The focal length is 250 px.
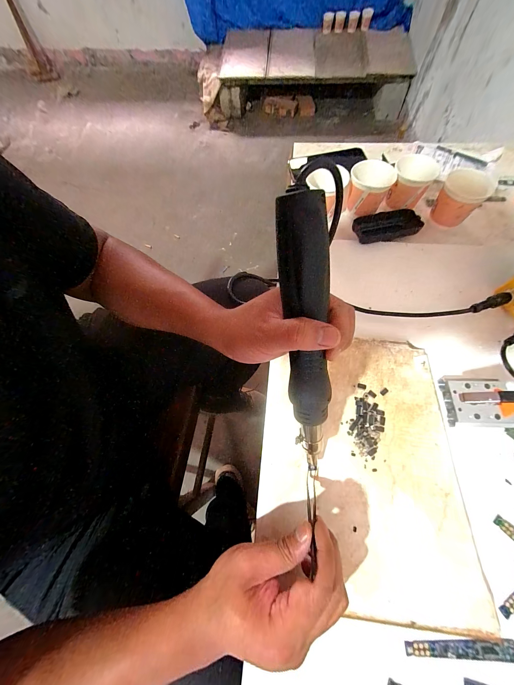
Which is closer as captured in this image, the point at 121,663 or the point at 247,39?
the point at 121,663

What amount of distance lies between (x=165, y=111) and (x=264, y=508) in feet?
8.359

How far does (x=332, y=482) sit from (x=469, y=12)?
211.5 centimetres

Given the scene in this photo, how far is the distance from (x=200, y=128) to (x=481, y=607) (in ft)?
7.567

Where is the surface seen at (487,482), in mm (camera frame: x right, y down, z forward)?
(265, 160, 288)

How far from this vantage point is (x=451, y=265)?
0.405 metres

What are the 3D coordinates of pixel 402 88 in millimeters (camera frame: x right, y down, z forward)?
(933, -1636, 1615)

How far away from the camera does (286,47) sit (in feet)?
5.479

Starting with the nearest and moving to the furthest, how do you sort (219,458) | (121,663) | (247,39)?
(121,663) < (219,458) < (247,39)

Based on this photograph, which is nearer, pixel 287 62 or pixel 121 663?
pixel 121 663

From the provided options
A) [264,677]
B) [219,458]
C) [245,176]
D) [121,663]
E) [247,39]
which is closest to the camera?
[121,663]

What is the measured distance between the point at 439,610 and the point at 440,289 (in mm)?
388

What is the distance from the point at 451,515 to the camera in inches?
10.61

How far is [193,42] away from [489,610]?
3.014 meters

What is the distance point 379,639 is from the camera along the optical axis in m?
0.238

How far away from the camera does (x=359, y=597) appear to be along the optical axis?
0.807 ft

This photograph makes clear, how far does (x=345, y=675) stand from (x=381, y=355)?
12.76 inches

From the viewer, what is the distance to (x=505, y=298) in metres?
0.344

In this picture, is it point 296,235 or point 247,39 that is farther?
point 247,39

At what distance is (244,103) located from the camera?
1.793 meters

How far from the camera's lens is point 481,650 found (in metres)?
0.234

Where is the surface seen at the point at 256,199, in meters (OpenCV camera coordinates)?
(-0.001, -0.891, 1.560)

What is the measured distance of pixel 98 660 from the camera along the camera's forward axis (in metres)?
0.212
